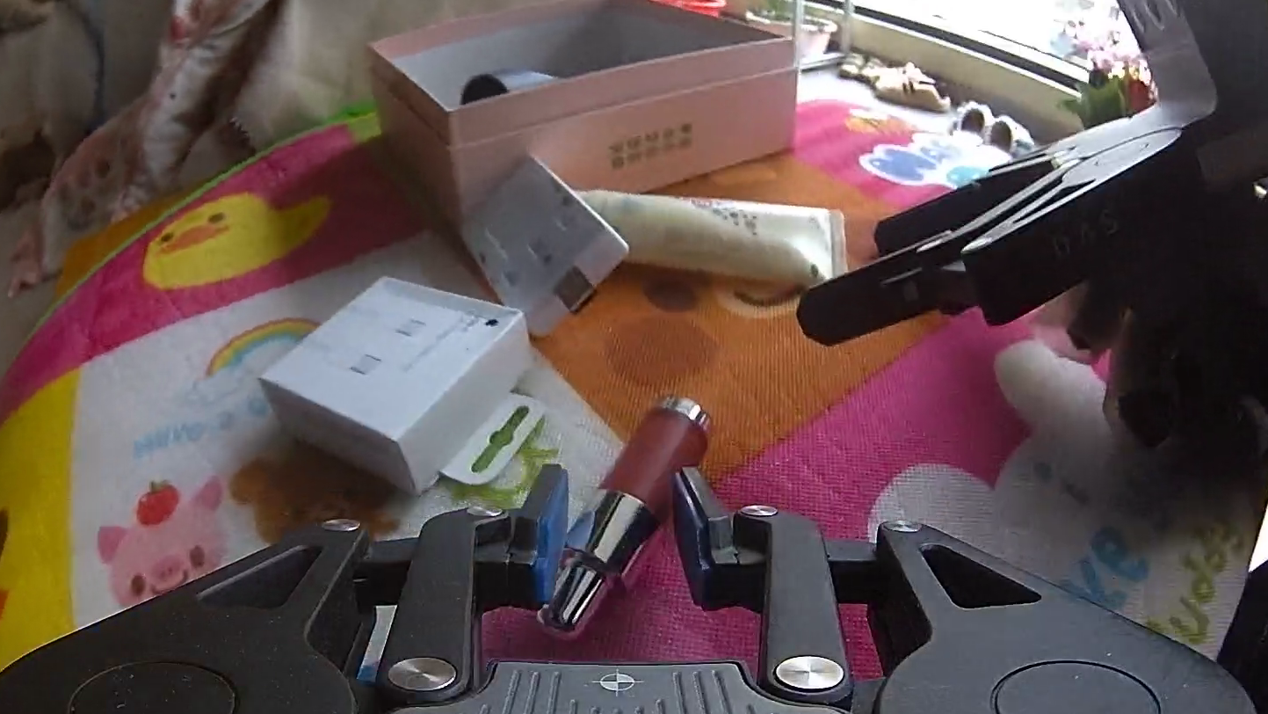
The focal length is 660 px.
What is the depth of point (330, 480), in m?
0.194
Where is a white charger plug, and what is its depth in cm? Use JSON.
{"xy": [547, 241], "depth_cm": 24.5}
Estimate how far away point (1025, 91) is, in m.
1.676
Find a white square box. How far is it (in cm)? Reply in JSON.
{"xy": [398, 382], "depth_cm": 19.4}
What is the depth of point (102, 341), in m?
0.255
